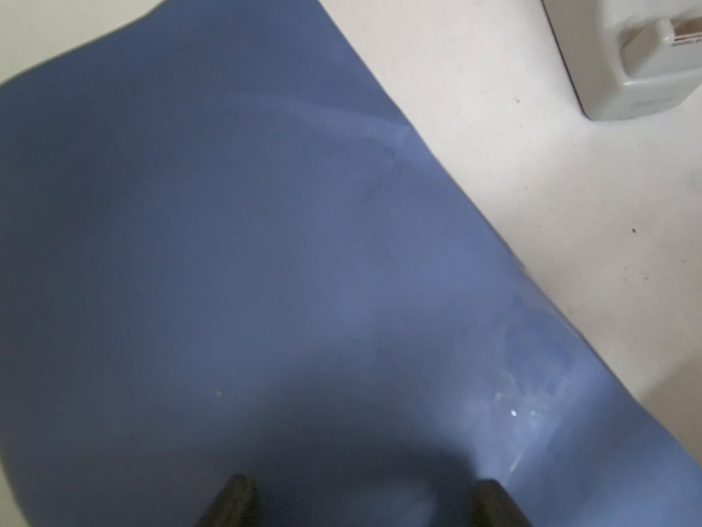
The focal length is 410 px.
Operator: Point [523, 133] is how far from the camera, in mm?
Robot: around 198 mm
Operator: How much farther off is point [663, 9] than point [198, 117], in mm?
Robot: around 56 mm
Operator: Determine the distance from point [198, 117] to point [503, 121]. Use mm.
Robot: around 148 mm
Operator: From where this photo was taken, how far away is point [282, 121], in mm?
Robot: around 113 mm
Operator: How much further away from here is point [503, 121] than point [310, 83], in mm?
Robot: around 77 mm
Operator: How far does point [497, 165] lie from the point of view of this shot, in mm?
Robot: around 194 mm
